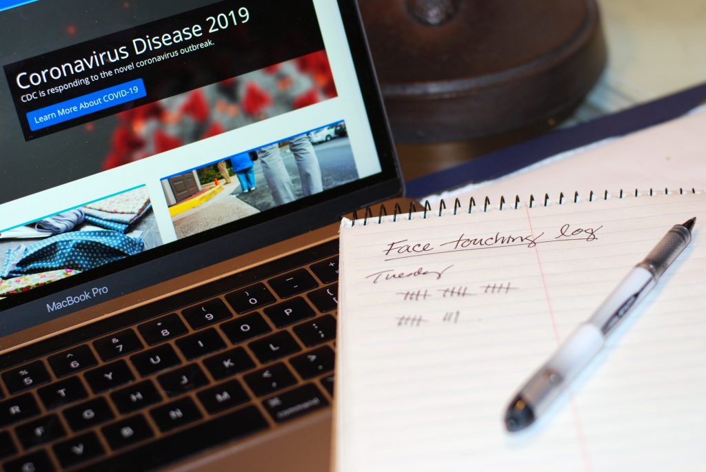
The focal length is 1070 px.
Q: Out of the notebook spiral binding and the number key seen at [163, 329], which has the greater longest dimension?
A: the notebook spiral binding
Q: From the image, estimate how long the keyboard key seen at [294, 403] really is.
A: 20mm
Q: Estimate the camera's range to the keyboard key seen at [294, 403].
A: 367mm
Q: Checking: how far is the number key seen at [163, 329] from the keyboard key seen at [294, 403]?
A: 67mm
